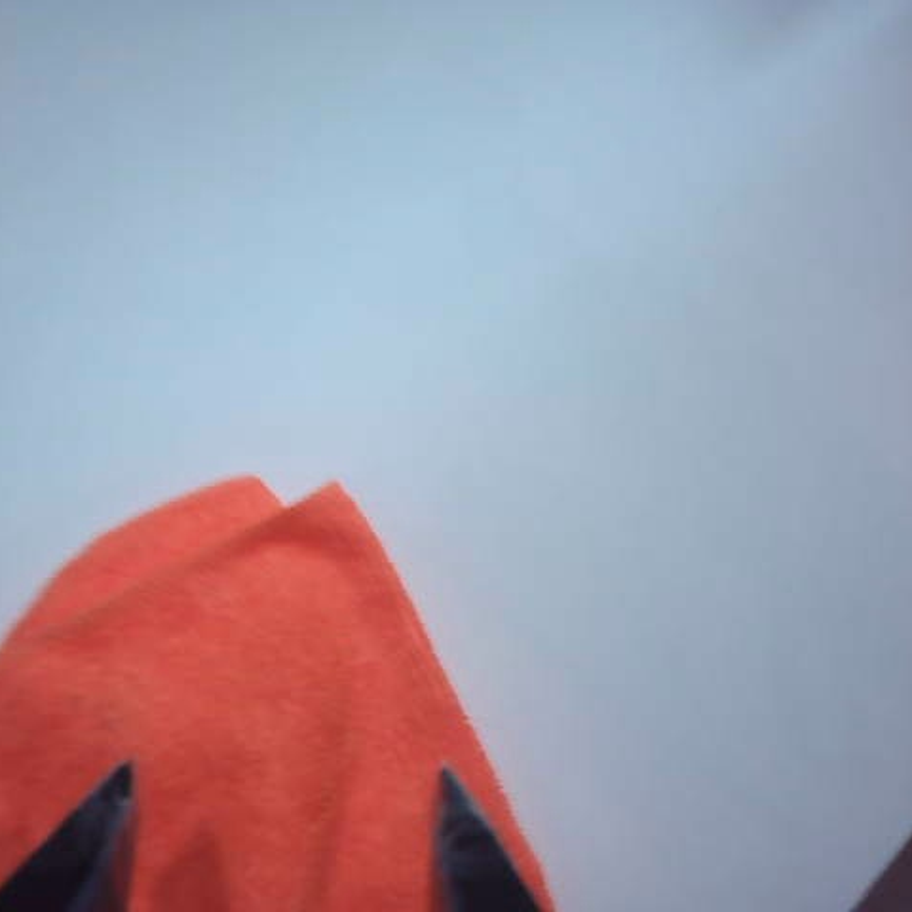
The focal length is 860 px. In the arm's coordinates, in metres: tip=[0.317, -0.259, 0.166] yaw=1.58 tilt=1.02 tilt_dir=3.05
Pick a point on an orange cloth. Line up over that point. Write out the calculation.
Orange cloth: at (221, 705)
Spot straight below the gripper: (241, 870)
Offset right in the picture ~ -0.009 m
Offset up in the picture ~ 0.035 m
Picture right, in the arm's axes = (cos(yaw), sin(yaw)) = (cos(1.58), sin(1.58)) = (-0.009, 1.000)
Picture up, in the arm's axes = (-sin(yaw), cos(yaw)) = (-1.000, -0.009)
Move = offset right * picture right + offset up * picture up = -0.009 * (-0.009, 1.000) + 0.035 * (-1.000, -0.009) = (-0.035, -0.009) m
New position = tip + move = (0.317, -0.259) + (-0.035, -0.009) = (0.282, -0.268) m
Length of the move = sqrt((-0.035)**2 + (-0.009)**2) = 0.036 m
Lined up before moving (within 0.02 m)? 0.036 >= 0.02, so no
